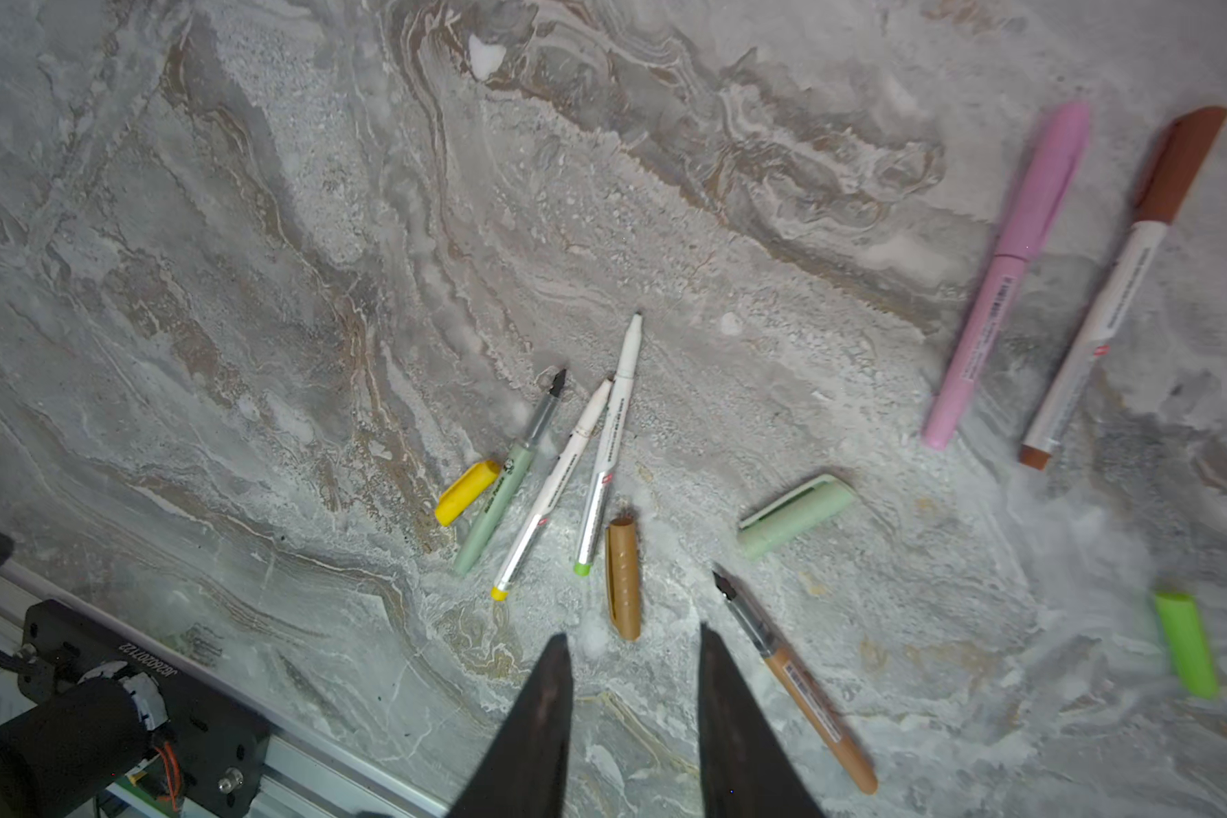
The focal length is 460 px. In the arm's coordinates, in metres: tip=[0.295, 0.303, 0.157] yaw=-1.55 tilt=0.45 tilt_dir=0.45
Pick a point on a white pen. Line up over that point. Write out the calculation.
White pen: pixel (579, 438)
Going straight down, the gripper lands at: (682, 483)
Error right in the image ≈ -0.052 m
Error up in the image ≈ 0.022 m
Image right, in the arm's axes = (cos(yaw), sin(yaw)) = (cos(-1.55), sin(-1.55)) = (0.021, -1.000)
Image up, in the arm's axes = (-sin(yaw), cos(yaw)) = (1.000, 0.021)
Move = error right · image right + error up · image up = -0.052 · (0.021, -1.000) + 0.022 · (1.000, 0.021) = (0.021, 0.052) m
Target = tip + move = (0.295, 0.303) + (0.021, 0.052) = (0.316, 0.355) m
Length of the move = √(0.021² + 0.052²) = 0.056 m
Lined up to begin with (within 0.02 m)? 0.056 ≥ 0.02, so no
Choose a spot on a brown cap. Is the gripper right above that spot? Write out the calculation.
Brown cap: pixel (1179, 169)
Going straight down, the gripper lands at: (682, 483)
Error right in the image ≈ 0.192 m
Error up in the image ≈ 0.126 m
Image right, in the arm's axes = (cos(yaw), sin(yaw)) = (cos(-1.55), sin(-1.55)) = (0.021, -1.000)
Image up, in the arm's axes = (-sin(yaw), cos(yaw)) = (1.000, 0.021)
Move = error right · image right + error up · image up = 0.192 · (0.021, -1.000) + 0.126 · (1.000, 0.021) = (0.130, -0.189) m
Target = tip + move = (0.295, 0.303) + (0.130, -0.189) = (0.425, 0.114) m
Length of the move = √(0.130² + (-0.189)²) = 0.229 m
Lined up (within 0.02 m)? 0.229 ≥ 0.02, so no
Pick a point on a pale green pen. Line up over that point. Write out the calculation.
Pale green pen: pixel (524, 450)
Going straight down, the gripper lands at: (682, 483)
Error right in the image ≈ -0.081 m
Error up in the image ≈ 0.017 m
Image right, in the arm's axes = (cos(yaw), sin(yaw)) = (cos(-1.55), sin(-1.55)) = (0.021, -1.000)
Image up, in the arm's axes = (-sin(yaw), cos(yaw)) = (1.000, 0.021)
Move = error right · image right + error up · image up = -0.081 · (0.021, -1.000) + 0.017 · (1.000, 0.021) = (0.015, 0.081) m
Target = tip + move = (0.295, 0.303) + (0.015, 0.081) = (0.310, 0.384) m
Length of the move = √(0.015² + 0.081²) = 0.082 m
Lined up to begin with (within 0.02 m)? 0.082 ≥ 0.02, so no
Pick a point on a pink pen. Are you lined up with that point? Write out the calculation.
Pink pen: pixel (1041, 192)
Going straight down, the gripper lands at: (682, 483)
Error right in the image ≈ 0.146 m
Error up in the image ≈ 0.121 m
Image right, in the arm's axes = (cos(yaw), sin(yaw)) = (cos(-1.55), sin(-1.55)) = (0.021, -1.000)
Image up, in the arm's axes = (-sin(yaw), cos(yaw)) = (1.000, 0.021)
Move = error right · image right + error up · image up = 0.146 · (0.021, -1.000) + 0.121 · (1.000, 0.021) = (0.124, -0.143) m
Target = tip + move = (0.295, 0.303) + (0.124, -0.143) = (0.419, 0.160) m
Length of the move = √(0.124² + (-0.143)²) = 0.189 m
Lined up (within 0.02 m)? 0.189 ≥ 0.02, so no
